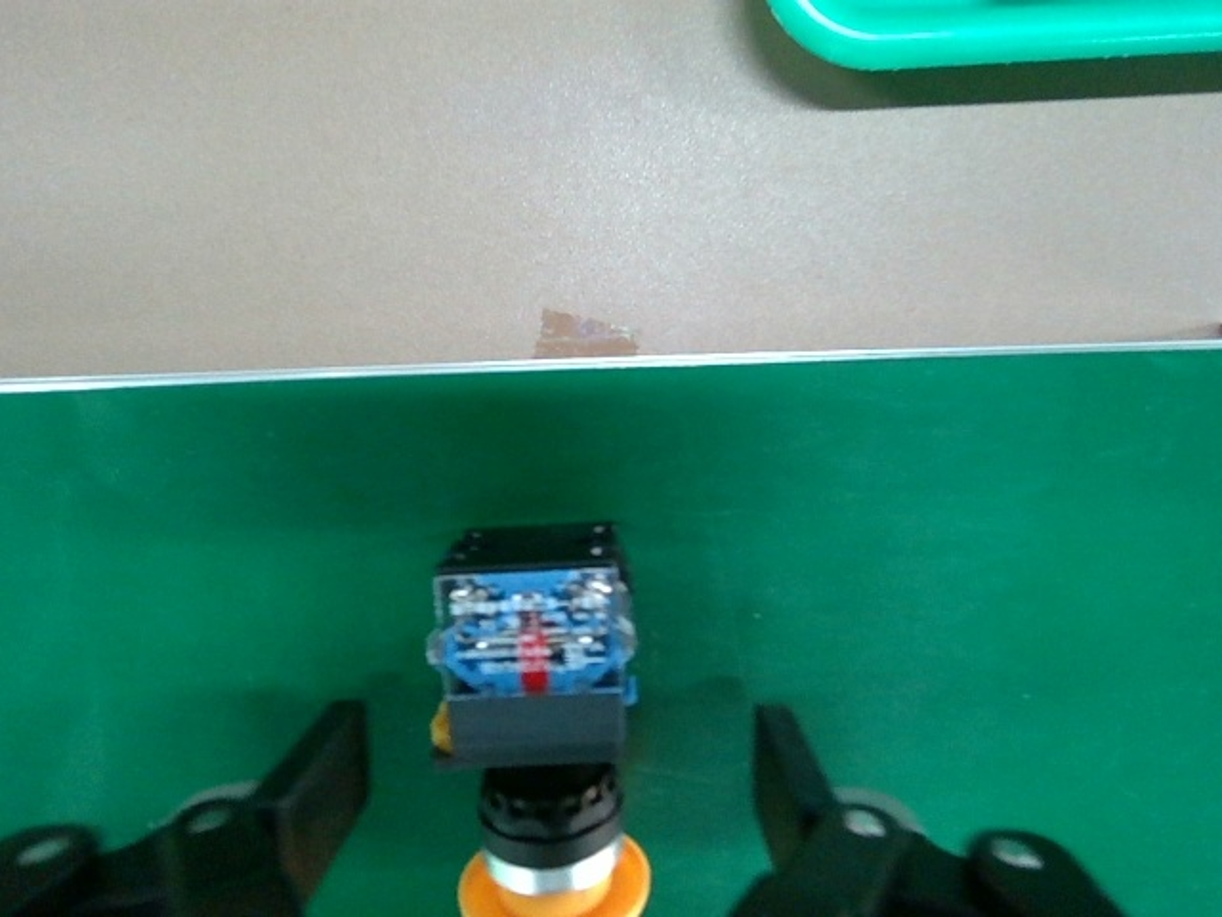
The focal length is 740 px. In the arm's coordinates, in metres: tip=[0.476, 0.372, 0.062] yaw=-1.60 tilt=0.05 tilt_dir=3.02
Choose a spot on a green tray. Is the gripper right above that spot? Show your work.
Green tray: at (854, 33)
Where the gripper would land: (567, 730)
Error right in the picture ≈ 0.071 m
Error up in the picture ≈ 0.157 m
Picture right, in the arm's axes = (cos(yaw), sin(yaw)) = (cos(-1.60), sin(-1.60)) = (-0.029, -1.000)
Picture up, in the arm's axes = (-sin(yaw), cos(yaw)) = (1.000, -0.029)
Move = error right × picture right + error up × picture up = 0.071 × (-0.029, -1.000) + 0.157 × (1.000, -0.029) = (0.155, -0.076) m
Target = tip + move = (0.476, 0.372) + (0.155, -0.076) = (0.631, 0.296) m
Distance to move = √(0.155² + (-0.076)²) = 0.173 m
Lined up (within 0.02 m)? 0.173 ≥ 0.02, so no
